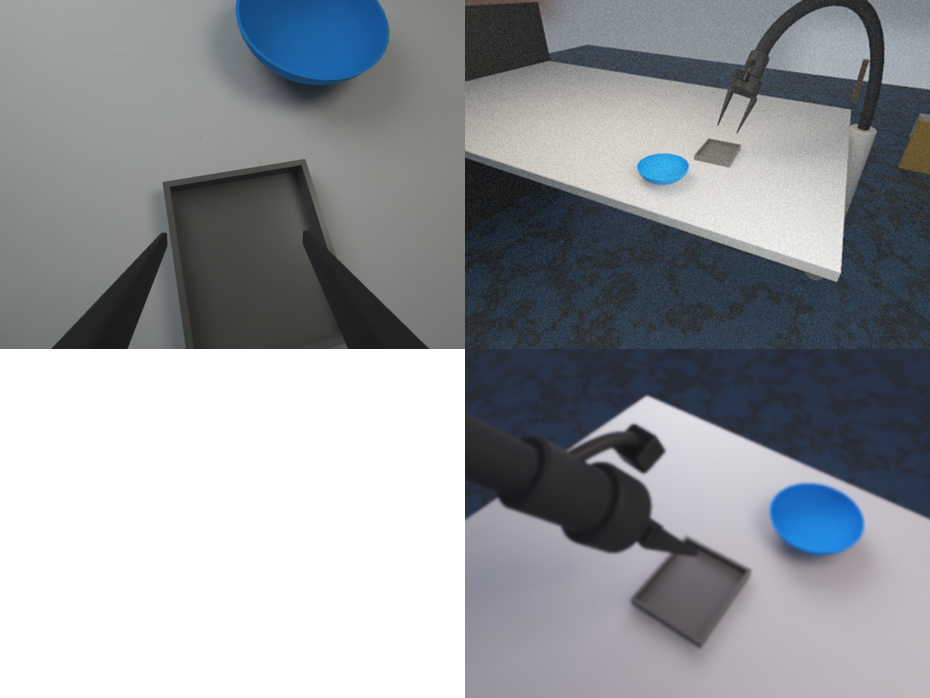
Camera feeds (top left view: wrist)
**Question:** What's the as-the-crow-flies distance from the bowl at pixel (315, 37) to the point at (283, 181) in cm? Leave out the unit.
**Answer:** 16.0

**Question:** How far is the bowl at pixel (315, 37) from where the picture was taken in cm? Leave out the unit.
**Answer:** 30.4

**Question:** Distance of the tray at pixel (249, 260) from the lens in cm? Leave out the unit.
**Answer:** 22.0

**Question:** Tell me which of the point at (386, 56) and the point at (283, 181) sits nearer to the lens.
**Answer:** point at (283, 181)

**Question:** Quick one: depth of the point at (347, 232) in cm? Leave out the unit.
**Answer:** 23.8

